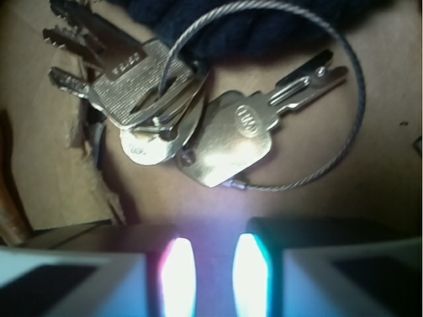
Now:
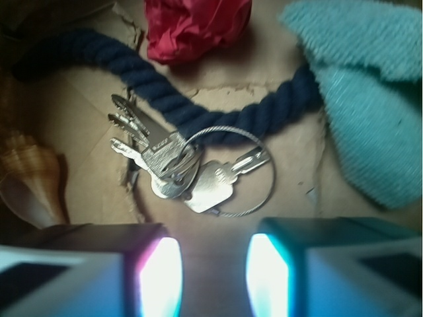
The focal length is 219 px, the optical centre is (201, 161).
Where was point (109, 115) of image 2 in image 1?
[44, 32]
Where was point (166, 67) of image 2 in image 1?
out of view
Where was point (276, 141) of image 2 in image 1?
[355, 41]
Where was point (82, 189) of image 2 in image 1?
[30, 159]
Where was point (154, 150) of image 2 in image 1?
[114, 75]
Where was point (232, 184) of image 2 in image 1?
[269, 132]
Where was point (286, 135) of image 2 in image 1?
[374, 28]
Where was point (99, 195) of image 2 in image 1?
[51, 165]
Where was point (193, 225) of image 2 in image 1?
[201, 208]
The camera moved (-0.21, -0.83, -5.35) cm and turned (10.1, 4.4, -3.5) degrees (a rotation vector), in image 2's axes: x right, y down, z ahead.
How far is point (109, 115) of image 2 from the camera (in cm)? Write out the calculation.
Match in image 1: (44, 32)
Lens distortion: too large to triangulate
Depth ≈ 12.2 cm
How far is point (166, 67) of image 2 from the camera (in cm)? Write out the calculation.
Match in image 1: out of view, so can't triangulate
Depth ≈ 12.6 cm
